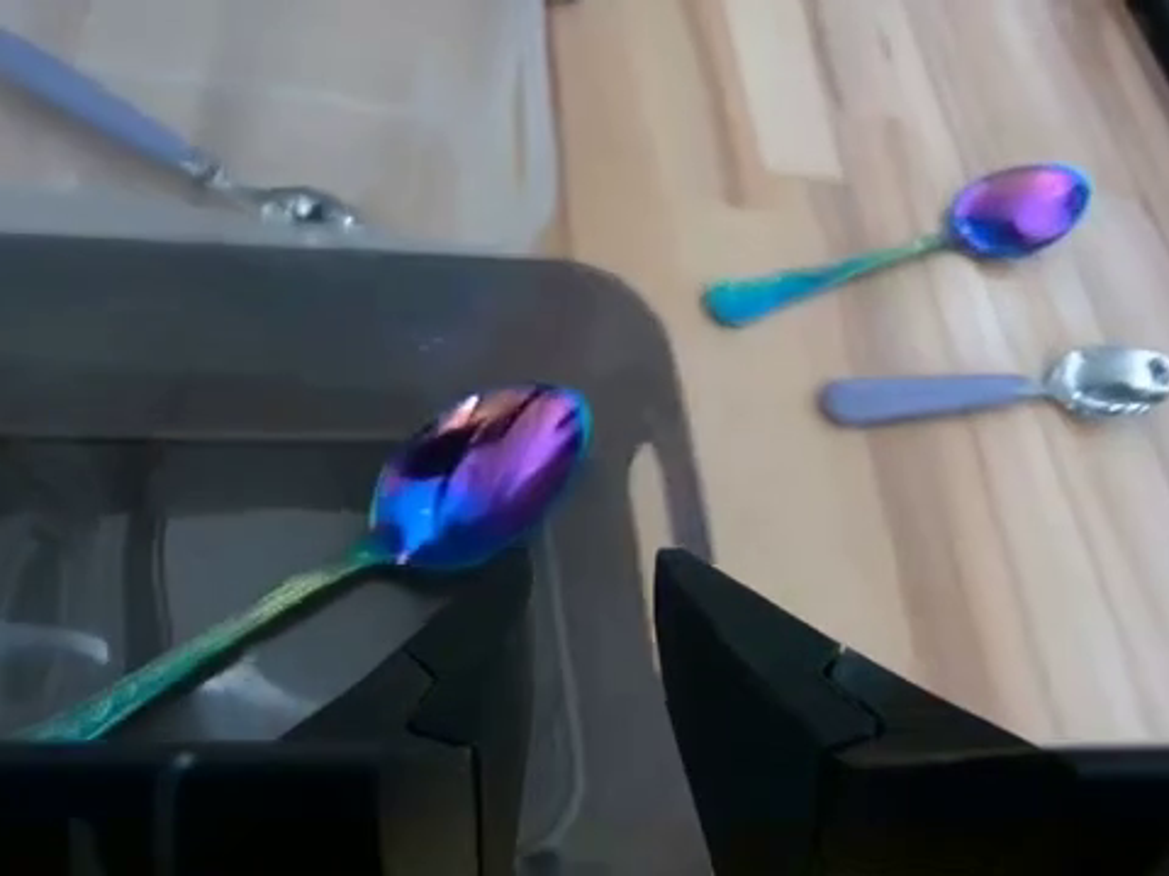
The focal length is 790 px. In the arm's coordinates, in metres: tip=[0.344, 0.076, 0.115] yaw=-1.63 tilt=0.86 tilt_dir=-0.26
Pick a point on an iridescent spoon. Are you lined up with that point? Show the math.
Iridescent spoon: at (473, 478)
Going straight down, the gripper lands at: (462, 715)
Gap right in the picture ≈ -0.006 m
Gap up in the picture ≈ 0.053 m
Picture right, in the arm's axes = (cos(yaw), sin(yaw)) = (cos(-1.63), sin(-1.63)) = (-0.059, -0.998)
Picture up, in the arm's axes = (-sin(yaw), cos(yaw)) = (0.998, -0.059)
Move = gap right * picture right + gap up * picture up = -0.006 * (-0.059, -0.998) + 0.053 * (0.998, -0.059) = (0.053, 0.003) m
Goal = tip + move = (0.344, 0.076) + (0.053, 0.003) = (0.397, 0.079) m
Distance to move = sqrt(0.053^2 + 0.003^2) = 0.053 m
Lined up (within 0.02 m)? 0.053 >= 0.02, so no
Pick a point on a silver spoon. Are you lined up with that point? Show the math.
Silver spoon: at (1106, 380)
Going straight down, the gripper lands at: (462, 715)
Gap right in the picture ≈ 0.257 m
Gap up in the picture ≈ 0.138 m
Picture right, in the arm's axes = (cos(yaw), sin(yaw)) = (cos(-1.63), sin(-1.63)) = (-0.059, -0.998)
Picture up, in the arm's axes = (-sin(yaw), cos(yaw)) = (0.998, -0.059)
Move = gap right * picture right + gap up * picture up = 0.257 * (-0.059, -0.998) + 0.138 * (0.998, -0.059) = (0.123, -0.265) m
Goal = tip + move = (0.344, 0.076) + (0.123, -0.265) = (0.467, -0.189) m
Distance to move = sqrt(0.123^2 + (-0.265)^2) = 0.292 m
Lined up (within 0.02 m)? 0.292 >= 0.02, so no
